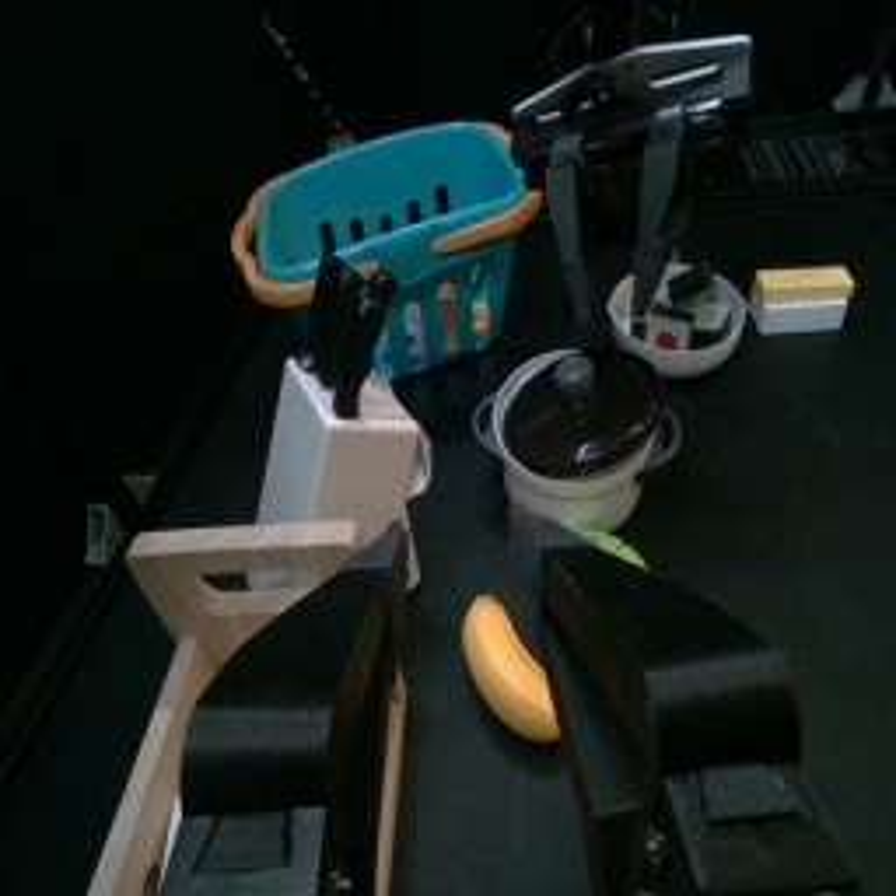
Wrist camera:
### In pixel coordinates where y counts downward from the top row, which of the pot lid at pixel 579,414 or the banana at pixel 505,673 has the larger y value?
The banana.

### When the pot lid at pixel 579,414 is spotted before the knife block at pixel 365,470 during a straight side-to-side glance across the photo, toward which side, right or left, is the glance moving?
Left.

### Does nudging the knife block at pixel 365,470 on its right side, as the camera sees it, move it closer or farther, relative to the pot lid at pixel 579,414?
Farther.

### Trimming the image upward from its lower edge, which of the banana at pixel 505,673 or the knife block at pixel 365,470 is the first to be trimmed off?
The banana.

